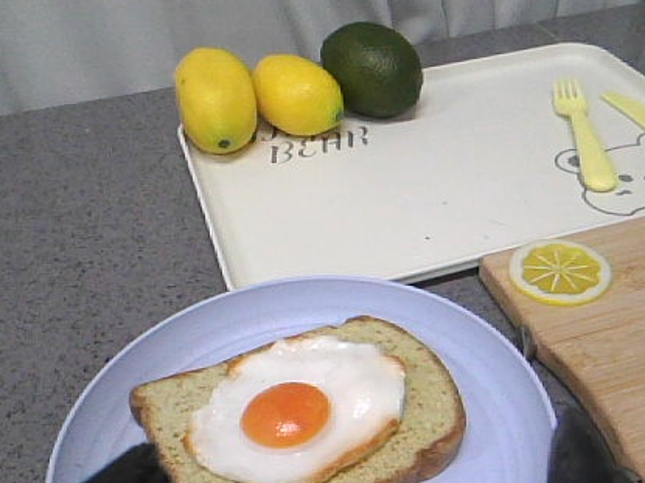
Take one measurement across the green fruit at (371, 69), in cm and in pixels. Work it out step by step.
True size ≈ 6.3 cm
Endpoints: (340, 87), (412, 47)
Size in pixels = √((412 − 340)² + (87 − 47)²) = 82 px
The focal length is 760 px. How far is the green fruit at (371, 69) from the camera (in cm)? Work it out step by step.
Depth = focal length × true size / size in pixels = 760 × 6.3 / 82 = 58.4 cm
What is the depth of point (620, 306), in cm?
41.8
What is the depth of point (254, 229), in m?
0.515
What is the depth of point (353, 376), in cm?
36.0
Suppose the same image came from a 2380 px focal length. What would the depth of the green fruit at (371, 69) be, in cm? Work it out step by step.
Depth = focal length × true size / size in pixels = 2380 × 6.3 / 82 = 182.9 cm
